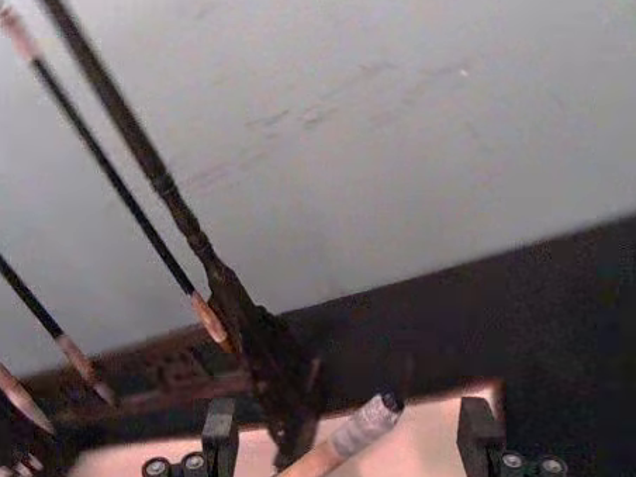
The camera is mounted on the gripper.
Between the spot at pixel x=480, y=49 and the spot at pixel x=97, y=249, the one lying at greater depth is the spot at pixel x=97, y=249.
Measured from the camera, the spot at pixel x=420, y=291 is 47.5 centimeters away.
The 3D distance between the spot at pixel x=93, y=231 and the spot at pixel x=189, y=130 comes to 16.9 centimeters.
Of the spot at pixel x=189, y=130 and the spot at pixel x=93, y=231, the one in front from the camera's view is the spot at pixel x=189, y=130.
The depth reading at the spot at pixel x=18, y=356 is 70.5 centimeters.
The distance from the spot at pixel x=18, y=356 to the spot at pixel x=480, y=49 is 65.2 centimeters.
